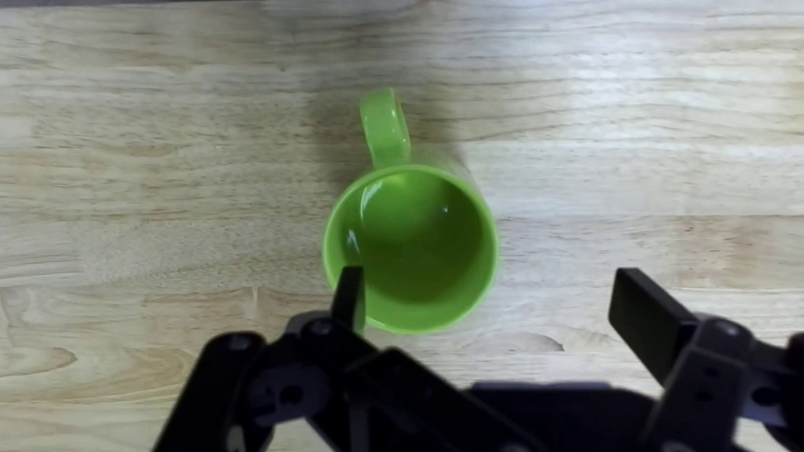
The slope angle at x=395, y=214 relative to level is 3°.
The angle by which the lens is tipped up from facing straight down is 16°.
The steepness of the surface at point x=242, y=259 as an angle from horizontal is 0°.
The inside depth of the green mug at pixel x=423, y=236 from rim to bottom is 9.1 cm.
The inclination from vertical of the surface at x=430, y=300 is 5°.
